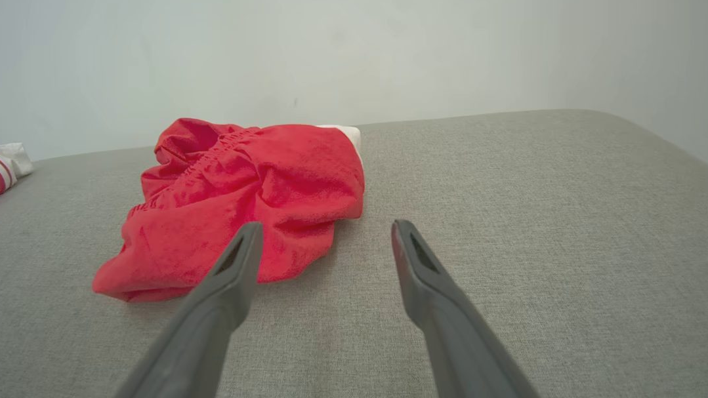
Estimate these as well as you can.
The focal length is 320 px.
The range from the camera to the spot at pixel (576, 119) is 44 centimeters.
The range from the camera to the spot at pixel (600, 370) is 17 centimeters.
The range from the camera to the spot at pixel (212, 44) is 60 centimeters.
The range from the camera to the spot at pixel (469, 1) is 56 centimeters.
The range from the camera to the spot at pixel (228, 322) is 8 centimeters.
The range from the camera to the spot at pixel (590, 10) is 56 centimeters.
